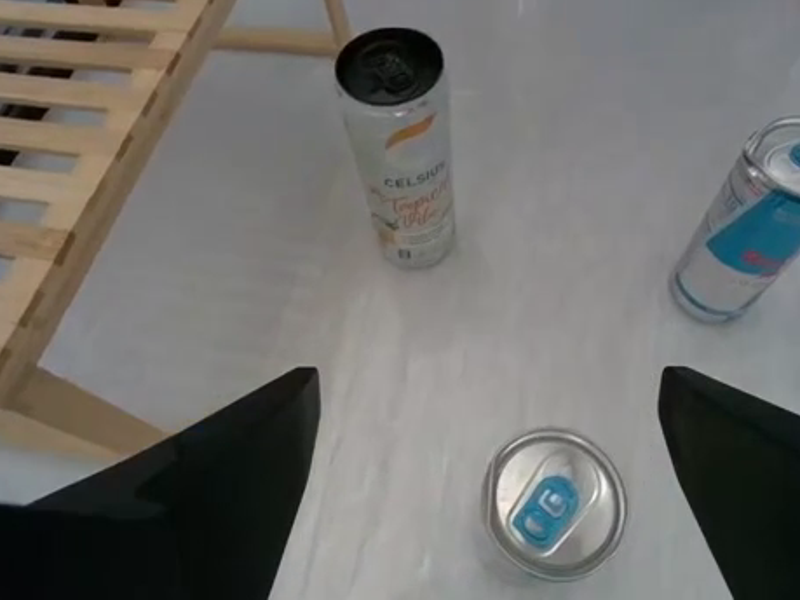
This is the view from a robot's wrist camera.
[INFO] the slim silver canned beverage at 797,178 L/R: right
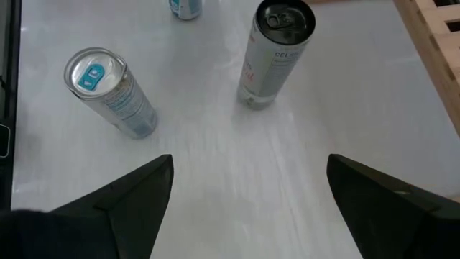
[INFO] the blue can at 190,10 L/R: left
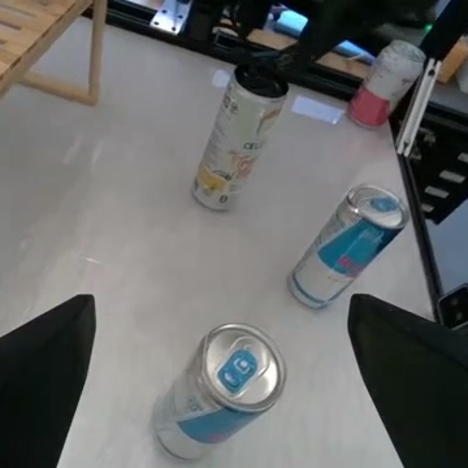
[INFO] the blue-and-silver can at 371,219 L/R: right
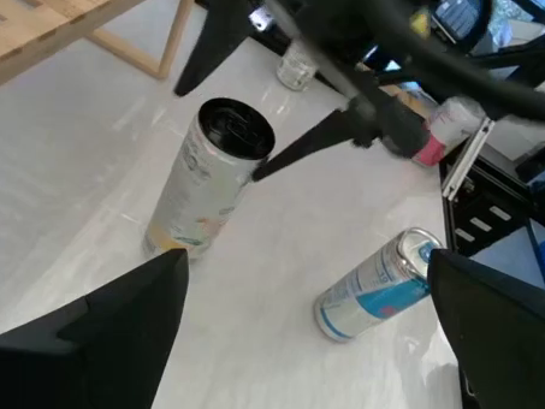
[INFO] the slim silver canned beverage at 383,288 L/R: right
